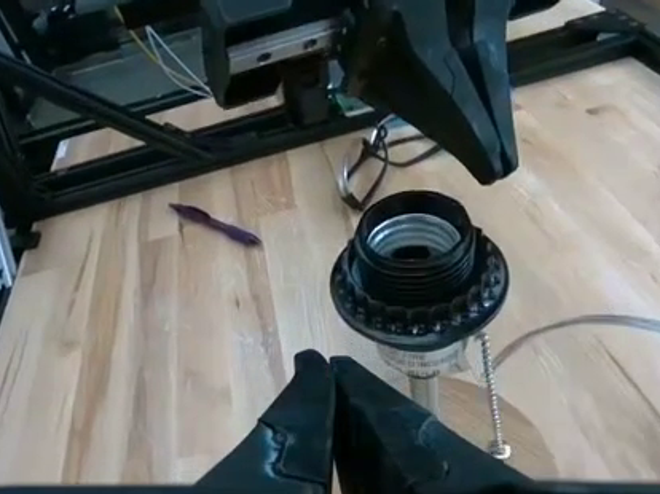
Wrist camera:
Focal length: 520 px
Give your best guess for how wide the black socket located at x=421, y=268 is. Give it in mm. 50 millimetres
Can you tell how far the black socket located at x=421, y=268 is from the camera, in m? 0.155 metres
